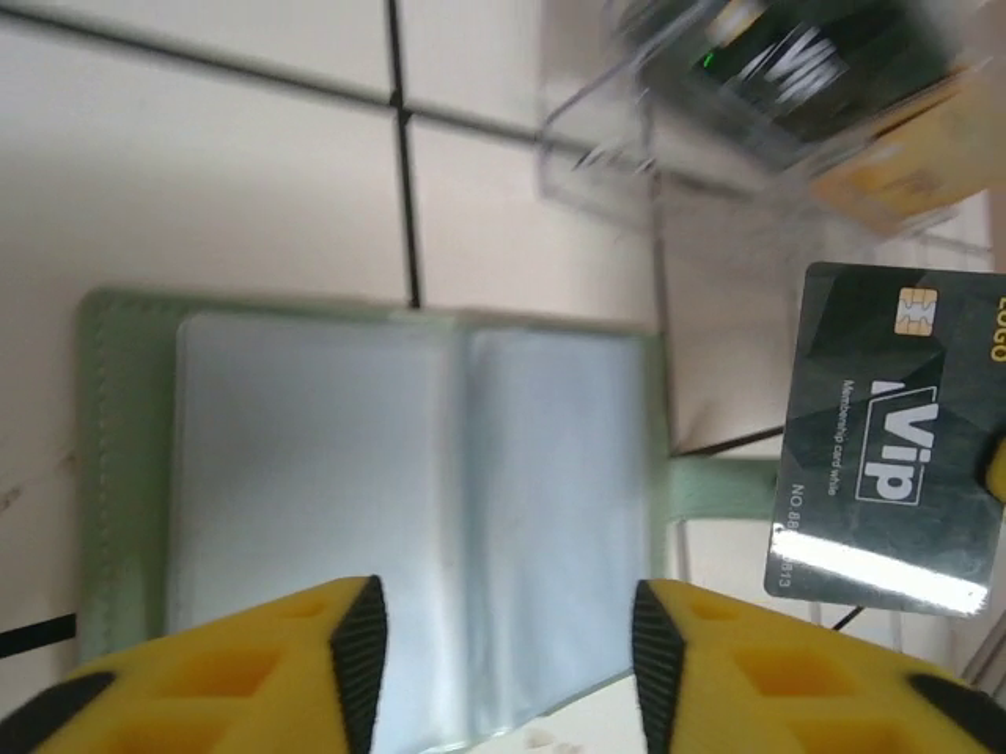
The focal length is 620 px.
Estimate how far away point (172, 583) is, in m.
0.104
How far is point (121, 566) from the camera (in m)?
0.100
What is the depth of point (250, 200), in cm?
12.2
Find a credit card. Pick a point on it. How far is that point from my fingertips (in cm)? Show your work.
Where the fingertips would meet: pixel (509, 606), depth ≈ 9.4 cm
Credit card: pixel (890, 454), depth ≈ 15.2 cm
Forward = object depth - fingertip depth = 15.2 - 9.4 = 5.8 cm
Right of the fingertips ≈ 9.5 cm
Down from the fingertips ≈ -1.6 cm
Straight-line distance = √(forward² + right² + down²) = √(5.8² + 9.5² + (-1.6)²) = 11.2 cm
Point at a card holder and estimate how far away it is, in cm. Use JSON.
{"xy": [379, 489], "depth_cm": 12.8}
